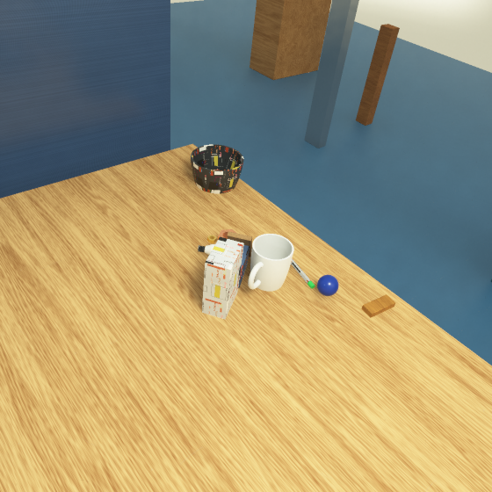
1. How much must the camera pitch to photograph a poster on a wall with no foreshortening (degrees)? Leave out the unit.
40
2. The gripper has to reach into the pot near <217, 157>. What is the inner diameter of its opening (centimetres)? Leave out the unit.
11.4
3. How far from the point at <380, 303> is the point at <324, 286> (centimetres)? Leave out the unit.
10.9
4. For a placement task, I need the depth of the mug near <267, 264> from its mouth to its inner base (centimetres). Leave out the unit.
7.5
